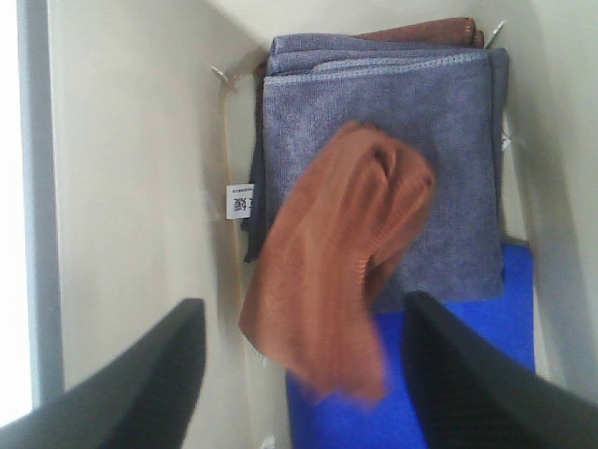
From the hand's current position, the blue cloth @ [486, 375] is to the right.
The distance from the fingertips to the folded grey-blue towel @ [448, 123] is 0.225 m.
